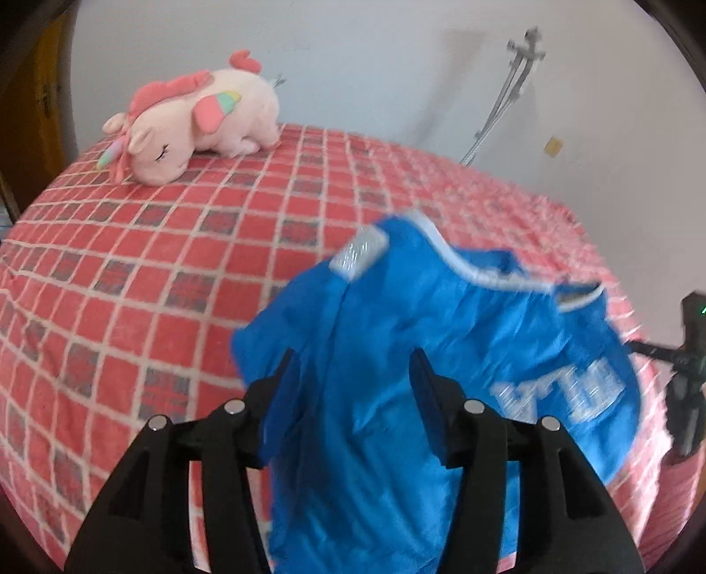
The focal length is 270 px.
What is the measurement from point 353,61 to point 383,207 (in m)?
0.737

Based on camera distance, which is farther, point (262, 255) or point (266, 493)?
point (262, 255)

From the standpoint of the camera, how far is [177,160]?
0.286m

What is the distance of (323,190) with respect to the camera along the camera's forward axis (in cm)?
36.1

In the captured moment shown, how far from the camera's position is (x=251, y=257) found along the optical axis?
0.836 ft

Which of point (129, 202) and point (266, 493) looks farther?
point (129, 202)

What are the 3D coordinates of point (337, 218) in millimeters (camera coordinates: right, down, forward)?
(-22, -88, 327)

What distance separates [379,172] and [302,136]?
0.193 m

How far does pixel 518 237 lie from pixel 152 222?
587 millimetres

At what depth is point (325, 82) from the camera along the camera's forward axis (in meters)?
0.745

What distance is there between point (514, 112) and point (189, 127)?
114.7 cm

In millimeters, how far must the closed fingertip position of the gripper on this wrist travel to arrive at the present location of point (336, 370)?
22

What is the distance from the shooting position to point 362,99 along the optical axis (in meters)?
0.803

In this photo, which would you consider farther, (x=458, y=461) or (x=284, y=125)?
(x=284, y=125)

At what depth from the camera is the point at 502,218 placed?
1.569 feet

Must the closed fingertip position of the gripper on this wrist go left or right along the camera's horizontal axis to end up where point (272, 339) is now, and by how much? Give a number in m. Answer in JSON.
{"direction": "left", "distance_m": 0.051}

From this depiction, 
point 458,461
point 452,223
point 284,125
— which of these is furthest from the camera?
point 284,125

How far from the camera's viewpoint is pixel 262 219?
0.960 feet

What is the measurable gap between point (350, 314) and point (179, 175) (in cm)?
34.1

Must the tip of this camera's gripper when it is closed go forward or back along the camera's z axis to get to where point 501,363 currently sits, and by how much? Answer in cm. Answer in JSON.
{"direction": "forward", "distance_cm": 4.7}

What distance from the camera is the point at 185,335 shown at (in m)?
0.186

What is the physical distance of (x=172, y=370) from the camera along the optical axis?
0.542 ft

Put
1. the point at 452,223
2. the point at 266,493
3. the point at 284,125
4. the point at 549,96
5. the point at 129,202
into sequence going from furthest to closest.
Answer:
the point at 549,96 → the point at 284,125 → the point at 452,223 → the point at 129,202 → the point at 266,493

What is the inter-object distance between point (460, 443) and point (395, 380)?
0.264 feet

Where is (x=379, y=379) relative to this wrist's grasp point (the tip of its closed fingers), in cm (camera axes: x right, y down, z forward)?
(1.4, 1.5, 1.5)

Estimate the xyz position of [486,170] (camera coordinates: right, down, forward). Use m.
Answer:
(0.585, -0.533, 1.023)

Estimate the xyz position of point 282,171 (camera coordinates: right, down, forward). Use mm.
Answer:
(-110, -180, 374)
